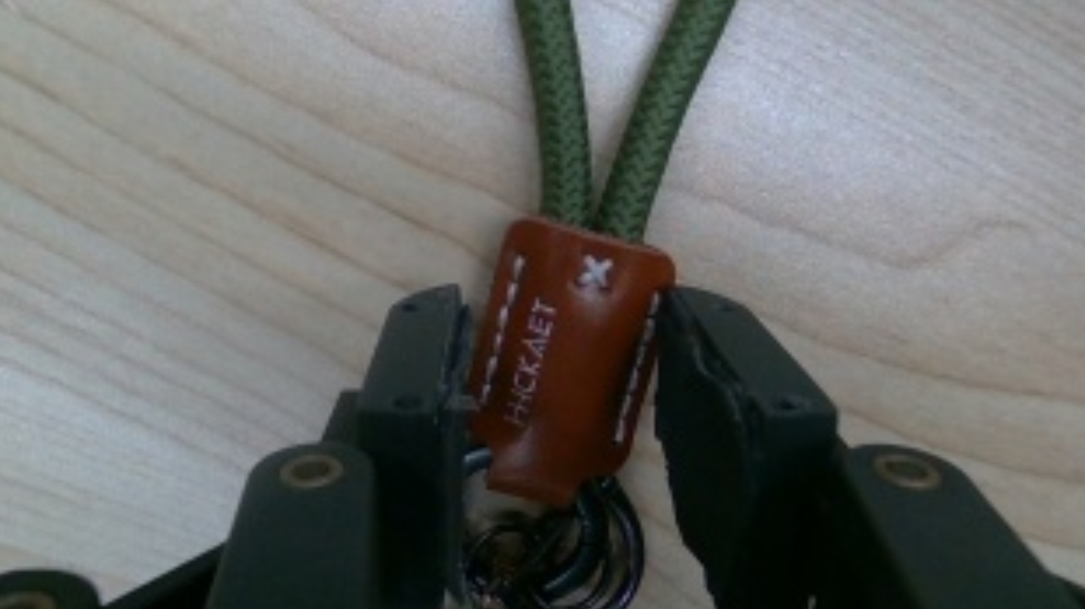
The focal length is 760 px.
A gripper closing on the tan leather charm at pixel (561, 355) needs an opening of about 2 centimetres.
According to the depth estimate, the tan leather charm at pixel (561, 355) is 9 centimetres from the camera.
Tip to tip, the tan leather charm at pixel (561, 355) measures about 3 centimetres.
